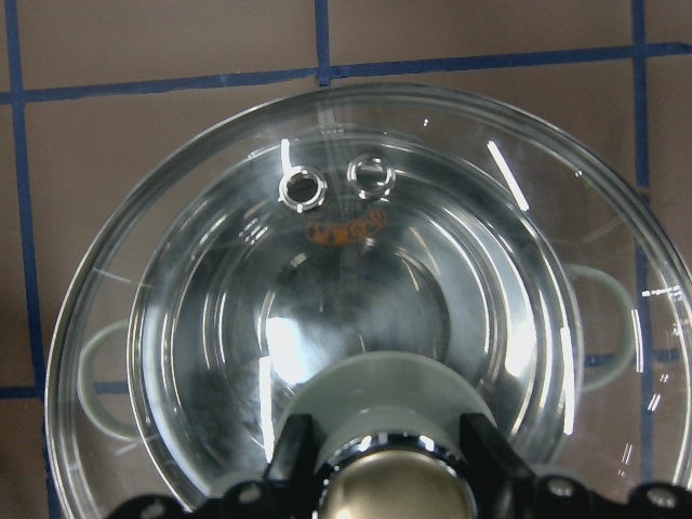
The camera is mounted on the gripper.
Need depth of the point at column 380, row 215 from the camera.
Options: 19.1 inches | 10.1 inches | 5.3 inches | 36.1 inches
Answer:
10.1 inches
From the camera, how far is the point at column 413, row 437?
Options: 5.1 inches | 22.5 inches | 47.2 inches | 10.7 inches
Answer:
5.1 inches
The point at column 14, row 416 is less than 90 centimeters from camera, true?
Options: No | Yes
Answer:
Yes
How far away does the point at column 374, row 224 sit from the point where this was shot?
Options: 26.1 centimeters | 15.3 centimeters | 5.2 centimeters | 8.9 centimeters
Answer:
26.1 centimeters
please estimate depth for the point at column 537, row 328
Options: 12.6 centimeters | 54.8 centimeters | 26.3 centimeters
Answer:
26.3 centimeters
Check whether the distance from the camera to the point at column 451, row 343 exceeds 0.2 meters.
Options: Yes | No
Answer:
Yes
